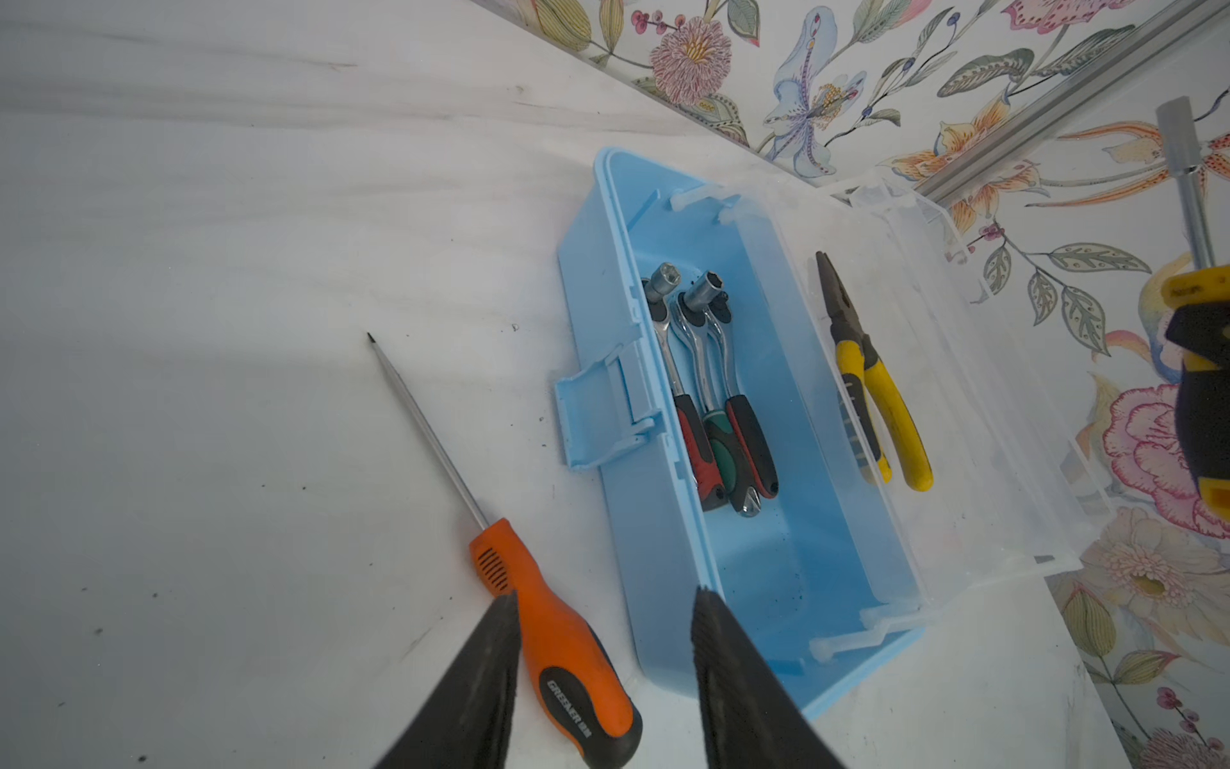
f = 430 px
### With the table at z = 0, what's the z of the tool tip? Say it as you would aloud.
one hundred fourteen millimetres

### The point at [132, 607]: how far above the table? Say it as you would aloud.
zero millimetres

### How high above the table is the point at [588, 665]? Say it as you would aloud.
thirty-one millimetres

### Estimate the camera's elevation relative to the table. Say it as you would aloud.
two hundred six millimetres

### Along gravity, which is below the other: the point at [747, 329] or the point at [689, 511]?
the point at [747, 329]

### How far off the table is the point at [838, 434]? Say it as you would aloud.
eighty millimetres

